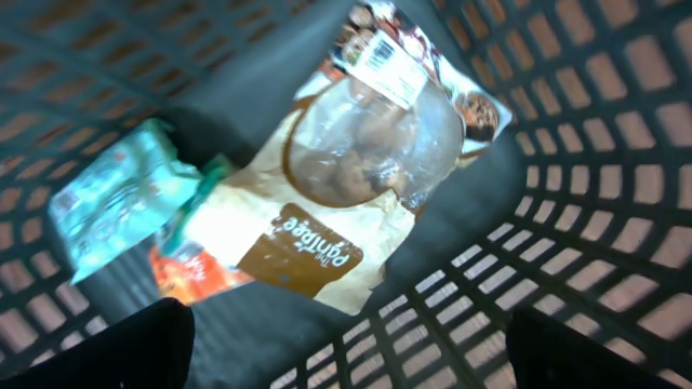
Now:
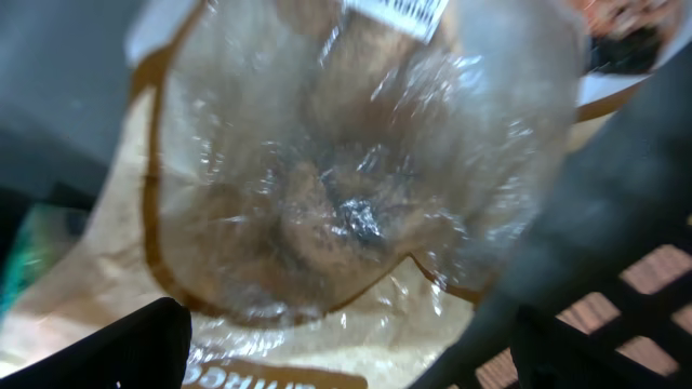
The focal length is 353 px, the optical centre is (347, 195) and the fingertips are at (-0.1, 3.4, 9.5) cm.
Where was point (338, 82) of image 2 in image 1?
[372, 119]
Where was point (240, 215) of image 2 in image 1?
[327, 161]
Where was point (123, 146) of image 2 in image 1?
[279, 129]
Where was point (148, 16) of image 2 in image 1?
[308, 85]
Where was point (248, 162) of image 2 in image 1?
[331, 144]
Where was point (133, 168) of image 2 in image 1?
[280, 138]
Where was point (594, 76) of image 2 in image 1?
[469, 140]
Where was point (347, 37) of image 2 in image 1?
[379, 103]
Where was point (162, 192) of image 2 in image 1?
[292, 150]
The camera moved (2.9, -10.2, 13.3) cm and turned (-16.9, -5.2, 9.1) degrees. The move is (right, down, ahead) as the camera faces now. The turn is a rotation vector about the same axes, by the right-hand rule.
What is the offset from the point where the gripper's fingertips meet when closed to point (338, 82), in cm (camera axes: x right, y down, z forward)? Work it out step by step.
Match in image 1: (372, 119)
Lens distortion: small
Without the rotation = (372, 119) rotated by (16.9, 5.2, -9.1) degrees = (387, -8)
Parallax in y = -8 - 82 = -90 px
Pixels from centre = -8 - 195 = -203 px
Depth = (focal length · move down - pixels from centre · move ahead) / parallax = (353 · (-10.2) - (-203) · 13.3) / (-90) = (-3600.6 - (-2699.9)) / (-90) = -900.7 / (-90) = 10.0 cm
Right of the camera = (x - centre x) · depth / focal length = (338 - 347) · 10.0 / 353 = -0.3 cm
Down from the camera = (y - centre y) · depth / focal length = (82 - 195) · 10.0 / 353 = -3.2 cm
Offset = (right, down, depth) - fingertips = (-0.3, -3.2, 10.0) - (-0.1, 3.4, 9.5) = (-0.2, -6.6, 0.5) cm
Is that point where the fingertips would close? no
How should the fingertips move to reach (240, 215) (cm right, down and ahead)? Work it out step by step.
Match in image 1: (327, 161)
Lens distortion: small
Without the rotation = (327, 161) rotated by (16.9, 5.2, -9.1) degrees = (345, 51)
Parallax in y = 51 - 215 = -164 px
Pixels from centre = 51 - 195 = -144 px
Depth = (focal length · move down - pixels from centre · move ahead) / parallax = (353 · (-10.2) - (-144) · 13.3) / (-164) = (-3600.6 - (-1915.2)) / (-164) = -1685.4 / (-164) = 10.3 cm
Right of the camera = (x - centre x) · depth / focal length = (240 - 347) · 10.3 / 353 = -3.1 cm
Down from the camera = (y - centre y) · depth / focal length = (215 - 195) · 10.3 / 353 = 0.6 cm
Offset = (right, down, depth) - fingertips = (-3.1, 0.6, 10.3) - (-0.1, 3.4, 9.5) = (-3.0, -2.8, 0.8) cm
Is that point where the fingertips would close? no
